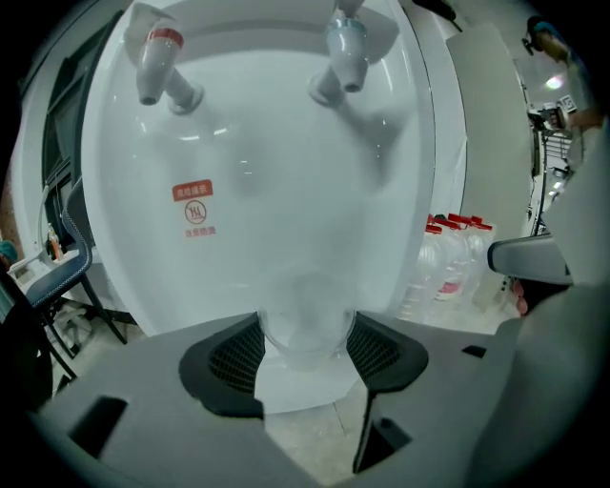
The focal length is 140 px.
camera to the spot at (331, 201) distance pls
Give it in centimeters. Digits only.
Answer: 11
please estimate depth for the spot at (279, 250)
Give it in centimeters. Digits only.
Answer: 12
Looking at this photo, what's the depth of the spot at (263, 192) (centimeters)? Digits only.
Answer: 10
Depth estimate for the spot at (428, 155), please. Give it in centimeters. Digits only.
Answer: 10
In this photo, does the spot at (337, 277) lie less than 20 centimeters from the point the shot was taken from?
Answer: yes
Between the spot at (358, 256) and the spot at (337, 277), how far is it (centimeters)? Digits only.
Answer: 3
